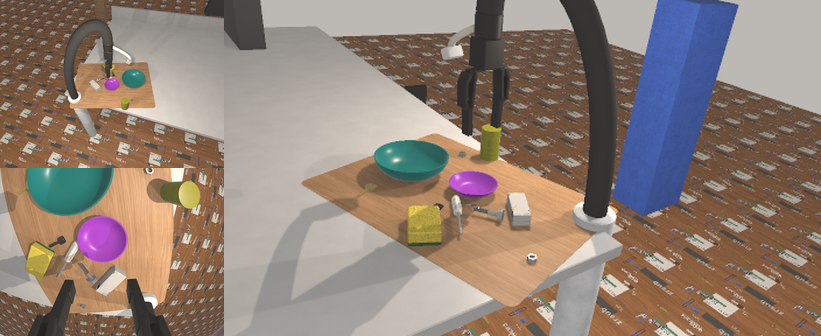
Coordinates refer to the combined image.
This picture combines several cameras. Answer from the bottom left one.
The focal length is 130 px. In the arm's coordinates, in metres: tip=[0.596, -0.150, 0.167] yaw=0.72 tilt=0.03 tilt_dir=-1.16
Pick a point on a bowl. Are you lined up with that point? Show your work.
Bowl: at (102, 239)
Going straight down, the gripper lands at: (103, 241)
Error right in the picture ≈ -0.003 m
Error up in the picture ≈ 0.005 m
Picture right, in the arm's axes = (cos(yaw), sin(yaw)) = (cos(0.72), sin(0.72)) = (0.752, 0.659)
Picture up, in the arm's axes = (-sin(yaw), cos(yaw)) = (-0.659, 0.752)
Move = error right × picture right + error up × picture up = -0.003 × (0.752, 0.659) + 0.005 × (-0.659, 0.752) = (-0.006, 0.002) m
New position = tip + move = (0.596, -0.150) + (-0.006, 0.002) = (0.590, -0.148) m
Distance to move = √((-0.006)² + 0.002²) = 0.006 m
Lined up (within 0.02 m)? 0.006 < 0.02, so yes
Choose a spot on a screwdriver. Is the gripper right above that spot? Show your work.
Screwdriver: at (70, 255)
Going straight down, the gripper lands at: (103, 241)
Error right in the picture ≈ -0.080 m
Error up in the picture ≈ -0.029 m
Picture right, in the arm's axes = (cos(yaw), sin(yaw)) = (cos(0.72), sin(0.72)) = (0.752, 0.659)
Picture up, in the arm's axes = (-sin(yaw), cos(yaw)) = (-0.659, 0.752)
Move = error right × picture right + error up × picture up = -0.080 × (0.752, 0.659) + (-0.029) × (-0.659, 0.752) = (-0.041, -0.075) m
New position = tip + move = (0.596, -0.150) + (-0.041, -0.075) = (0.555, -0.225) m
Distance to move = √((-0.041)² + (-0.075)²) = 0.085 m
Lined up (within 0.02 m)? 0.085 ≥ 0.02, so no
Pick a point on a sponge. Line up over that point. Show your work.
Sponge: at (39, 260)
Going straight down, the gripper lands at: (103, 241)
Error right in the picture ≈ -0.163 m
Error up in the picture ≈ -0.034 m
Picture right, in the arm's axes = (cos(yaw), sin(yaw)) = (cos(0.72), sin(0.72)) = (0.752, 0.659)
Picture up, in the arm's axes = (-sin(yaw), cos(yaw)) = (-0.659, 0.752)
Move = error right × picture right + error up × picture up = -0.163 × (0.752, 0.659) + (-0.034) × (-0.659, 0.752) = (-0.100, -0.133) m
New position = tip + move = (0.596, -0.150) + (-0.100, -0.133) = (0.496, -0.283) m
Distance to move = √((-0.100)² + (-0.133)²) = 0.166 m
Lined up before moving (within 0.02 m)? 0.166 ≥ 0.02, so no
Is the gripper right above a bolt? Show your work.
Bolt: at (91, 278)
Going straight down, the gripper lands at: (103, 241)
Error right in the picture ≈ -0.034 m
Error up in the picture ≈ -0.098 m
Picture right, in the arm's axes = (cos(yaw), sin(yaw)) = (cos(0.72), sin(0.72)) = (0.752, 0.659)
Picture up, in the arm's axes = (-sin(yaw), cos(yaw)) = (-0.659, 0.752)
Move = error right × picture right + error up × picture up = -0.034 × (0.752, 0.659) + (-0.098) × (-0.659, 0.752) = (0.039, -0.096) m
New position = tip + move = (0.596, -0.150) + (0.039, -0.096) = (0.635, -0.246) m
Distance to move = √(0.039² + (-0.096)²) = 0.104 m
Lined up (within 0.02 m)? 0.104 ≥ 0.02, so no
